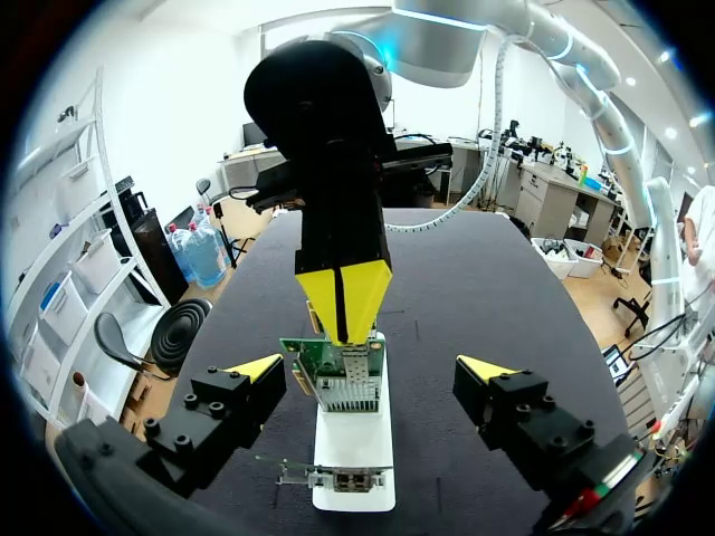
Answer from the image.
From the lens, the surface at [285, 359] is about 11.2 in away.
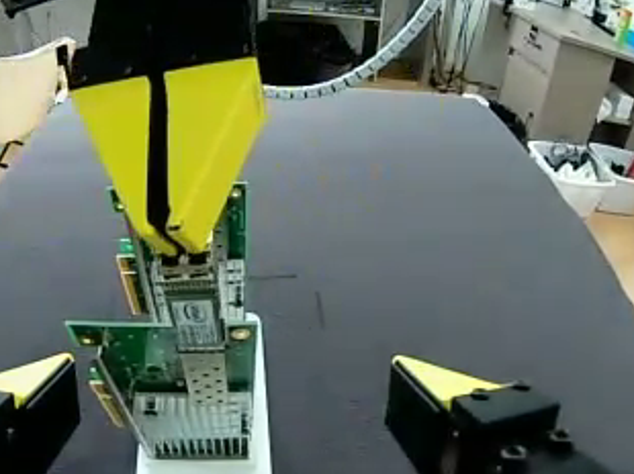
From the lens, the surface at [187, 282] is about 4.5 in away.
